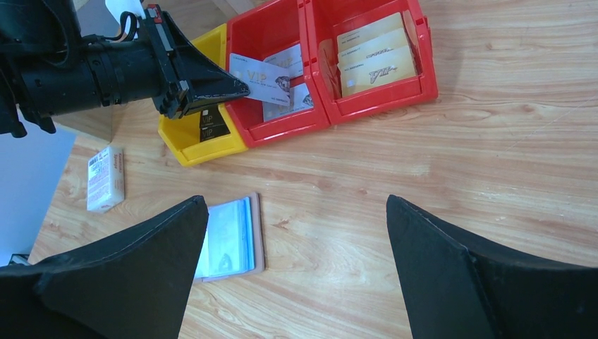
<question>Depth to the pink-and-white packet @ (106, 177), please.
Options: 28.7 cm | 54.7 cm | 15.0 cm | 7.9 cm</question>
<answer>54.7 cm</answer>
<question>Tell me how far into the scene the white VIP credit card @ (257, 79) sits, measured from the camera.
Options: 126.9 cm | 70.5 cm | 39.2 cm</question>
<answer>39.2 cm</answer>
<question>Compute the depth of the point at (326, 212) in camera coordinates.
Options: 55.7 cm | 15.6 cm | 36.5 cm | 23.8 cm</question>
<answer>36.5 cm</answer>
<question>Camera-to-point at (415, 170) range?
Options: 15.1 cm | 33.1 cm</question>
<answer>33.1 cm</answer>
<question>Given 46 cm, is the point at (395, 171) nearer the camera than that?
Options: Yes | No</question>
<answer>Yes</answer>
<question>how far the point at (326, 212) from the pink-and-white packet @ (106, 177)
Options: 42.3 cm | 62.4 cm</question>
<answer>42.3 cm</answer>
